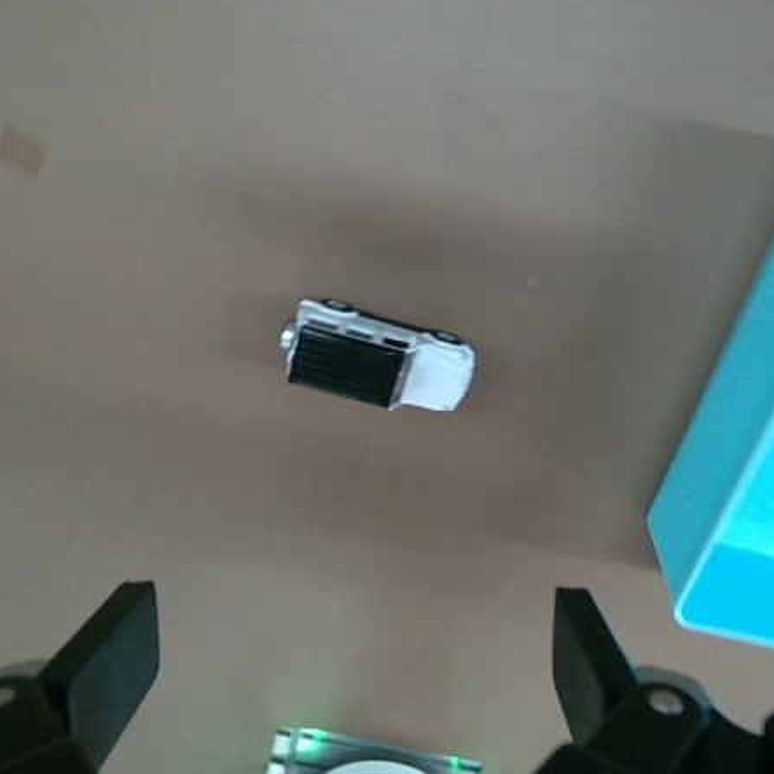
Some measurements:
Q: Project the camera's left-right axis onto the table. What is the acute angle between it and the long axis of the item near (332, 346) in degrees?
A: 15 degrees.
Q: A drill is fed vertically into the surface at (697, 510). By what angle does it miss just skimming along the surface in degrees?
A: 5 degrees.
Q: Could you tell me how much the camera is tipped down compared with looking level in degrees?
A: 67 degrees.
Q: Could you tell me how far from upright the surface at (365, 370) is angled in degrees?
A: 89 degrees.
